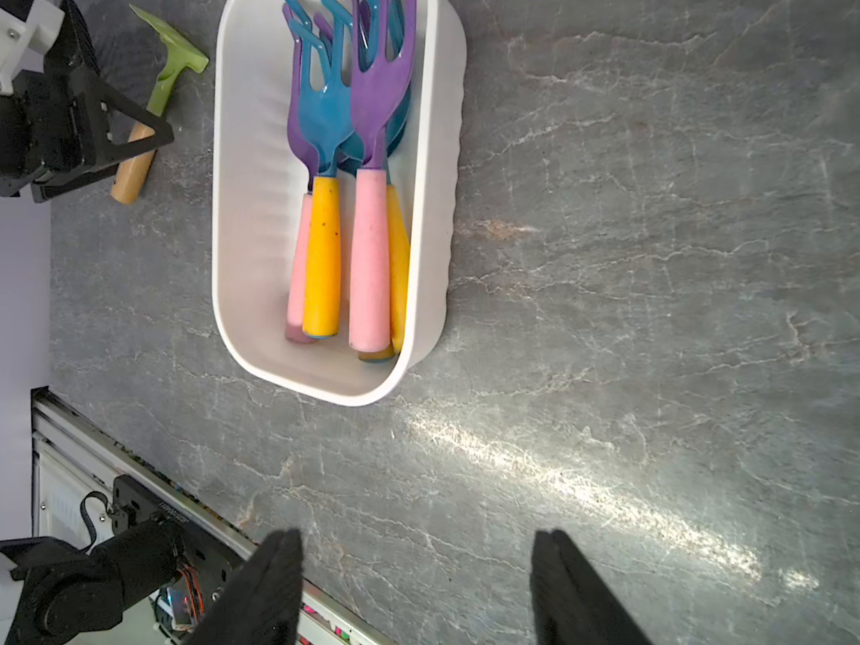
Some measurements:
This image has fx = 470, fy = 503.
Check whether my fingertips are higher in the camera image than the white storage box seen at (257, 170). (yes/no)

no

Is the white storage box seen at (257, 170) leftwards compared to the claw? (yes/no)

yes

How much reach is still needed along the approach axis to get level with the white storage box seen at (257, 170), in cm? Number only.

27.3

